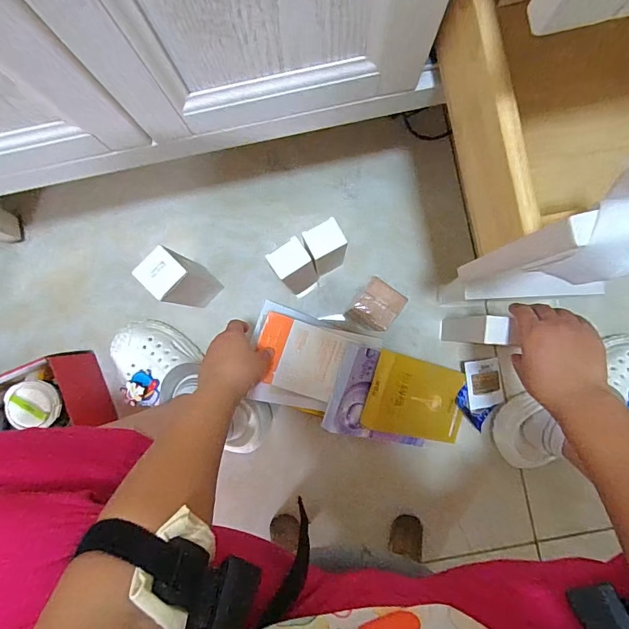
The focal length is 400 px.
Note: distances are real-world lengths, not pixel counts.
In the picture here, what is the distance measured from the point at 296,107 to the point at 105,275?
42.8 cm

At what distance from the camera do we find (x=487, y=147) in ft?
1.114

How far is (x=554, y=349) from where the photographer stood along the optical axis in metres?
0.393

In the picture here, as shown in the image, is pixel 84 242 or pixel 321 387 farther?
pixel 84 242

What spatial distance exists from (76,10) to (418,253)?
50.0cm

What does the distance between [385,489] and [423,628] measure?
14.76 inches

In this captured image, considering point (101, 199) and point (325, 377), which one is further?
point (101, 199)

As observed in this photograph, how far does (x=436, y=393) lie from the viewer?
582 millimetres

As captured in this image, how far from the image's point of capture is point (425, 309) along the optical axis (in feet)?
2.093

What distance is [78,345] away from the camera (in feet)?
2.118

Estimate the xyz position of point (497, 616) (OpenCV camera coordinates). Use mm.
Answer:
(158, 260, 347)

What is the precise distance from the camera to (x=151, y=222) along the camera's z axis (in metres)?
0.659

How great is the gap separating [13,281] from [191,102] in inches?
18.96

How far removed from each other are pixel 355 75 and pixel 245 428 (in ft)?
1.571

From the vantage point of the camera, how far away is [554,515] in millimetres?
655

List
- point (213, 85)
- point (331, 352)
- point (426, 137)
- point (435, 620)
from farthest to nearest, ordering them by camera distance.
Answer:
1. point (426, 137)
2. point (331, 352)
3. point (213, 85)
4. point (435, 620)

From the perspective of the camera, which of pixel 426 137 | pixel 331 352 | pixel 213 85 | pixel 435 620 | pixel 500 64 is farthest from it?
pixel 426 137

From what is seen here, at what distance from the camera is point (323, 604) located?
33.8 centimetres

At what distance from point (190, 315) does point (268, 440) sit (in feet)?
0.761

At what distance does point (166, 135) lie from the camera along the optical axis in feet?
1.405

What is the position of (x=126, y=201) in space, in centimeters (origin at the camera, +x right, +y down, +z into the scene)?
(-31.0, -18.7, 66.6)

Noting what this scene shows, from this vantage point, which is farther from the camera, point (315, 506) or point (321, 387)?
point (315, 506)

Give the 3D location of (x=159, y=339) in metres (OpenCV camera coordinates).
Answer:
(-0.230, 0.036, 0.597)
